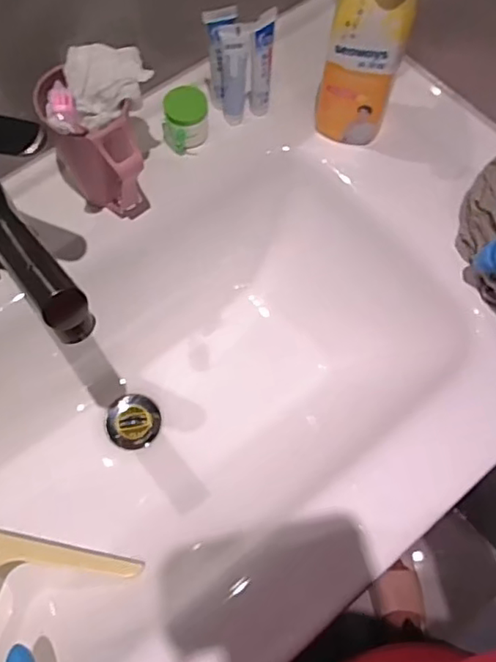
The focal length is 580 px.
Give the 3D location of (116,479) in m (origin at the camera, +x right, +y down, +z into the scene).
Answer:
(-0.135, 0.152, 0.596)

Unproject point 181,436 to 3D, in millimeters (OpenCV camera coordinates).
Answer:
(-70, 110, 610)

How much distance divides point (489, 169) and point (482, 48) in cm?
16.7

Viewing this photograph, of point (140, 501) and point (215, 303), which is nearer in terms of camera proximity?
point (140, 501)

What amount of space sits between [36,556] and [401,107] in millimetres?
565

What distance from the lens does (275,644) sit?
16.45 inches

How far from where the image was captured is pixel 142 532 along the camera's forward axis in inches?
21.64

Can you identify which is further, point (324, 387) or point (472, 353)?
point (324, 387)

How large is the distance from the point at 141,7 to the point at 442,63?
0.326 m

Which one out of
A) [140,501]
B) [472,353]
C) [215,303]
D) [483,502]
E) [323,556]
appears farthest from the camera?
[483,502]

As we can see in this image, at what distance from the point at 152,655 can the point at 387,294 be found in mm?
373

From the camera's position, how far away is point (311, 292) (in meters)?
0.618

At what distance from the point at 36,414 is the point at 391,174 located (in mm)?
436

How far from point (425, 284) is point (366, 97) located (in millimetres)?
181

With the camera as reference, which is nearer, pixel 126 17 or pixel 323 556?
pixel 323 556

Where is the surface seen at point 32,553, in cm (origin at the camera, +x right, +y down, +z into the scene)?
(-18.7, 19.3, 50.0)

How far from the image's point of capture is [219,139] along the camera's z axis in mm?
599

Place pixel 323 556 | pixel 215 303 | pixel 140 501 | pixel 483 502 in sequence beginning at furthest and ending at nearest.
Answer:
pixel 483 502 > pixel 215 303 > pixel 140 501 > pixel 323 556

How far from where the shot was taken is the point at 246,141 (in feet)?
1.975

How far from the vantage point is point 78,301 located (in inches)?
14.12

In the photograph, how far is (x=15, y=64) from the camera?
1.812 ft

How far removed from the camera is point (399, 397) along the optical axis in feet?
1.784

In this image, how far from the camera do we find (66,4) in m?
0.565
